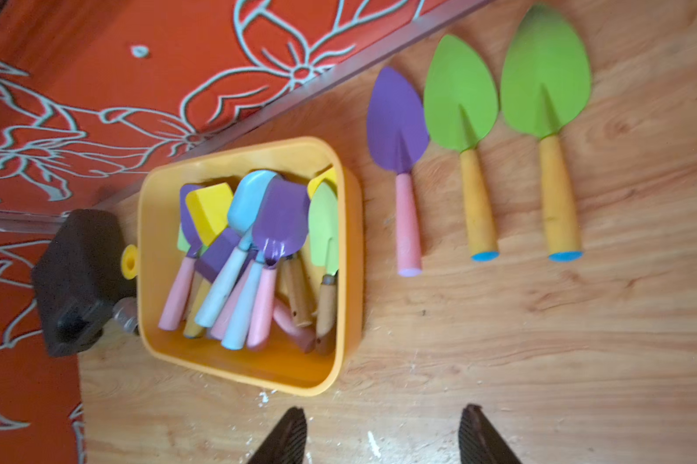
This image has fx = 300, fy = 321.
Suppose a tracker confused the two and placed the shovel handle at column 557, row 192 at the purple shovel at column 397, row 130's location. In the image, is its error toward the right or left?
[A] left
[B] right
A
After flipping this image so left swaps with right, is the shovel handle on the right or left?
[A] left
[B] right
A
